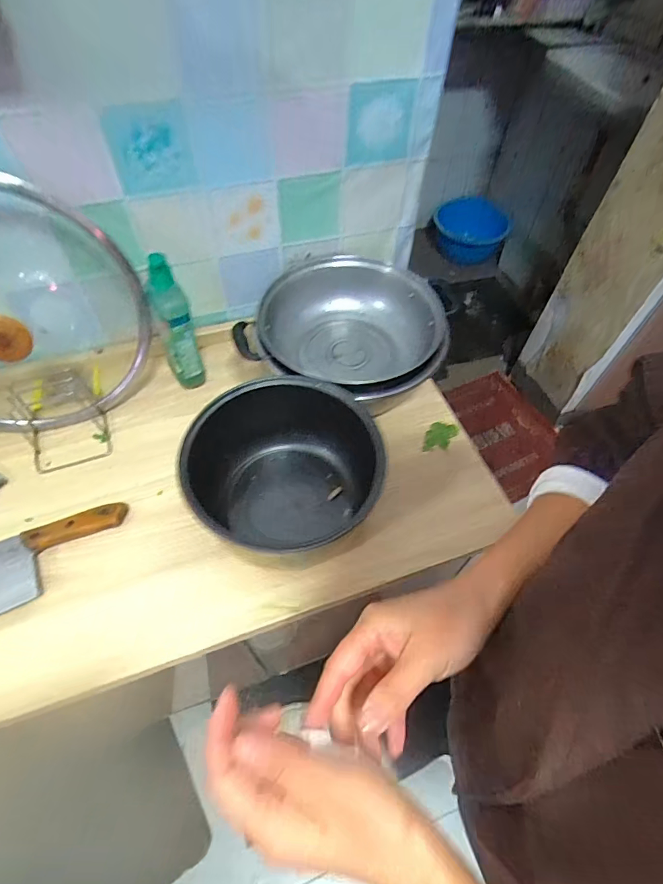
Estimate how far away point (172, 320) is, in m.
0.600
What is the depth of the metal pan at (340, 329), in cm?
67.1
